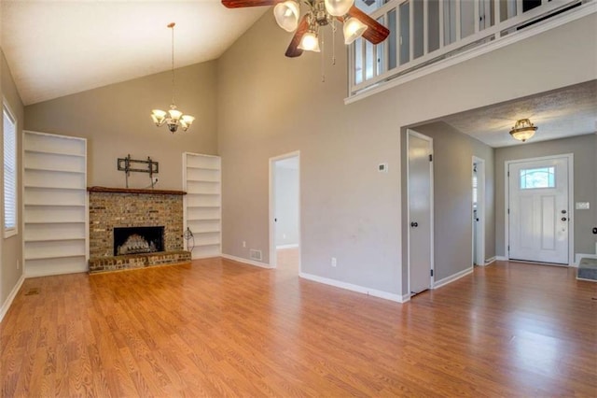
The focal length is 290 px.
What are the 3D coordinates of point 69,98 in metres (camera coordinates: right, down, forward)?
(-4.18, -1.83, 5.31)

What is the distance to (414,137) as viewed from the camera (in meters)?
3.87

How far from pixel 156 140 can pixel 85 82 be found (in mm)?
1579

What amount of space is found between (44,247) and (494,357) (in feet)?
21.5

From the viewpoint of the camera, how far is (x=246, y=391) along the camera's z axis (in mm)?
1854

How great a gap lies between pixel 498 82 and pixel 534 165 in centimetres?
446

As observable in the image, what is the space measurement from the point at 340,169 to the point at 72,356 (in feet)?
11.6

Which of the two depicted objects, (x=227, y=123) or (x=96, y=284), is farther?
(x=227, y=123)

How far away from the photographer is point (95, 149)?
220 inches

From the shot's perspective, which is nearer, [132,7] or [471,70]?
[471,70]

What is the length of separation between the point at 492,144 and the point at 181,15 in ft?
20.5

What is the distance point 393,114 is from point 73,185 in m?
5.62

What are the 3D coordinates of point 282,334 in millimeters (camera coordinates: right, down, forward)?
(-150, 1247, 2674)

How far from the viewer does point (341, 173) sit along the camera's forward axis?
13.9ft

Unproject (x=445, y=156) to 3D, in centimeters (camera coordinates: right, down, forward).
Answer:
(234, -68, 463)

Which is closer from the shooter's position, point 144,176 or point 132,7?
point 132,7

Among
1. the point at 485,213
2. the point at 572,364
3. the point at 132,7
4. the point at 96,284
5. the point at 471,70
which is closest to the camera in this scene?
the point at 572,364

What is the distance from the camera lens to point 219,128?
7.10 metres

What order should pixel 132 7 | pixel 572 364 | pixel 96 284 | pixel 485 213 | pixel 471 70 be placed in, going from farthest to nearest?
pixel 485 213, pixel 96 284, pixel 132 7, pixel 471 70, pixel 572 364

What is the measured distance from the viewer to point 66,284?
175 inches

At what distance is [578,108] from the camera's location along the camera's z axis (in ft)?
12.7

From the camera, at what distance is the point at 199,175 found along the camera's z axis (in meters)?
6.92

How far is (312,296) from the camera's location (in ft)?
12.5
